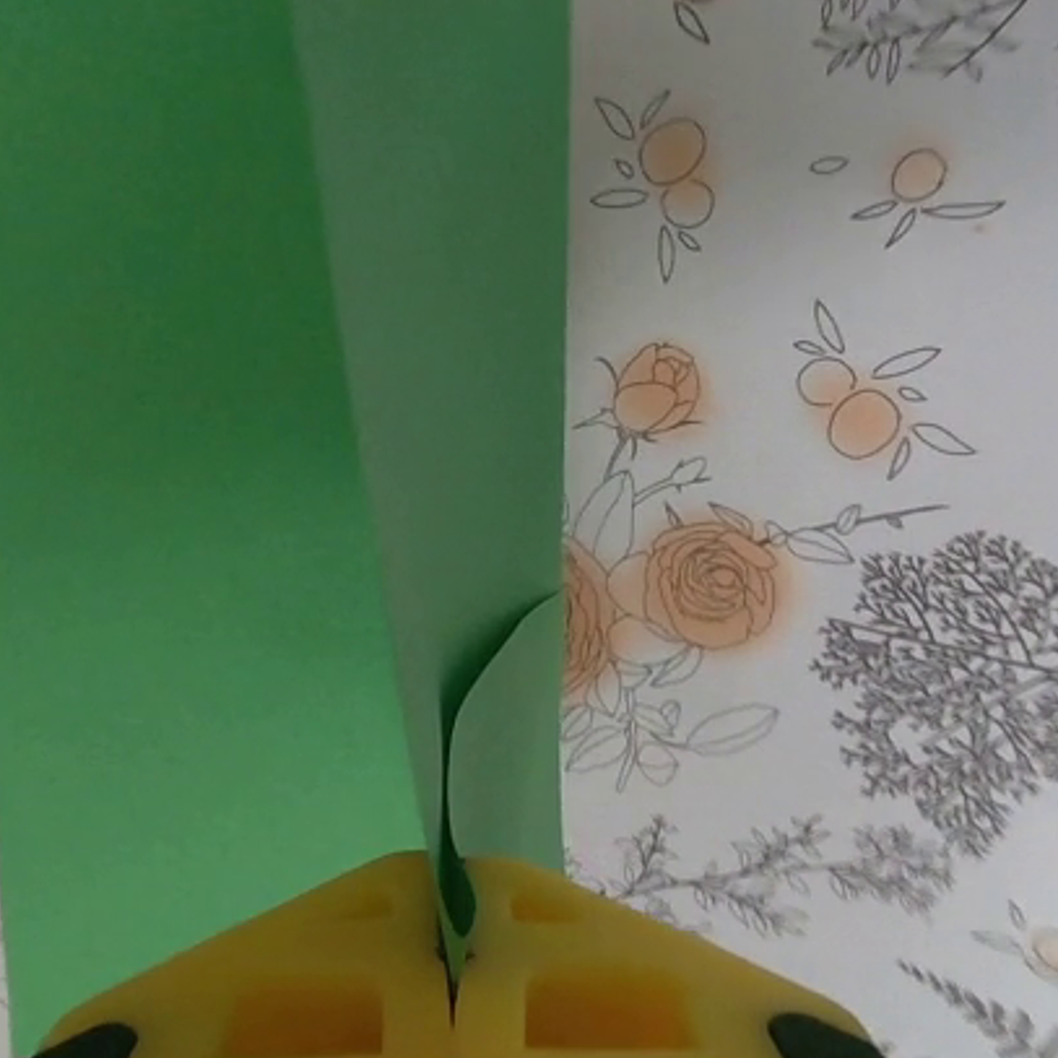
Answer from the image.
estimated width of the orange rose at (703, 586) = 0.027 meters.
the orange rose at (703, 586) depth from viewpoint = 0.203 meters.
